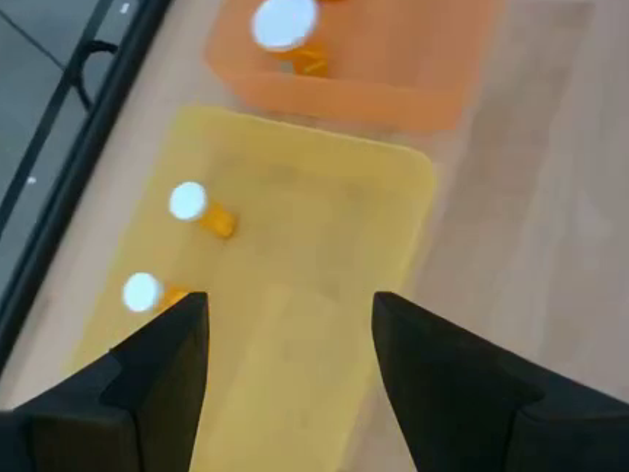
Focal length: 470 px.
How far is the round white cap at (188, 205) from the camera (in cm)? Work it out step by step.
Real size ≈ 2.6 cm
Endpoints: (188, 182), (188, 220)
Apparent size = 220 − 182 = 38 px
Depth = focal length × real size / apparent size = 470 × 2.6 / 38 = 32.2 cm
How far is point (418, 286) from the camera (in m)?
0.308
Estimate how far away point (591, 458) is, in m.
0.047
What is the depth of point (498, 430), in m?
0.061
